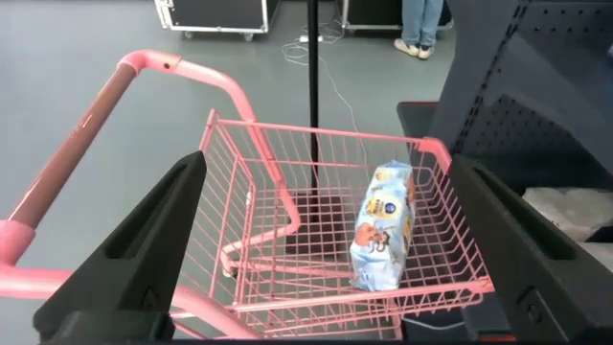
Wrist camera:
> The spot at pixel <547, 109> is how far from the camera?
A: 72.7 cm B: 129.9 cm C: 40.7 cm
C
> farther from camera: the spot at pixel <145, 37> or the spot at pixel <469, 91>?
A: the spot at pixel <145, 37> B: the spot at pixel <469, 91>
A
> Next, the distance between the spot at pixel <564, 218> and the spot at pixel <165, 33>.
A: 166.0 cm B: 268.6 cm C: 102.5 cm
B
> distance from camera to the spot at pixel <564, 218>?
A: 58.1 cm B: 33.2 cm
A
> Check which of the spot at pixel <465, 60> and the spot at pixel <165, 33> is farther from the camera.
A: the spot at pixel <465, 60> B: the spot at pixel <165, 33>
B
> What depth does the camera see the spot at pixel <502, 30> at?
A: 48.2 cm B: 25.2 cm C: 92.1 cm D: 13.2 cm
A
